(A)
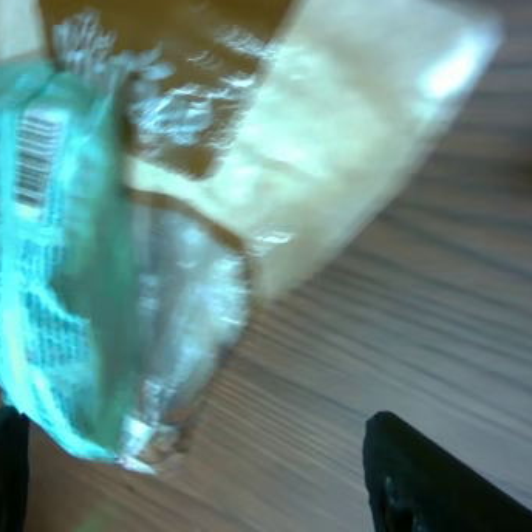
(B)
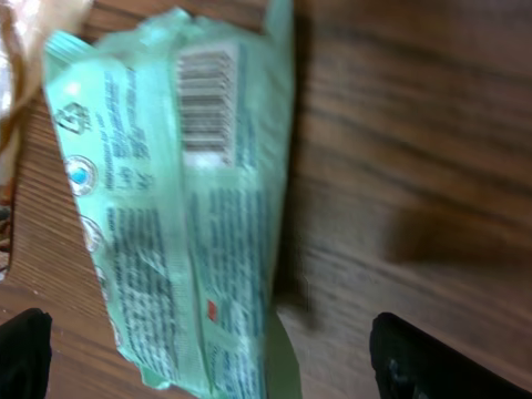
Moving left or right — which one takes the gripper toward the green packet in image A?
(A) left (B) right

(A)

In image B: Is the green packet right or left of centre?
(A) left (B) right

(A)

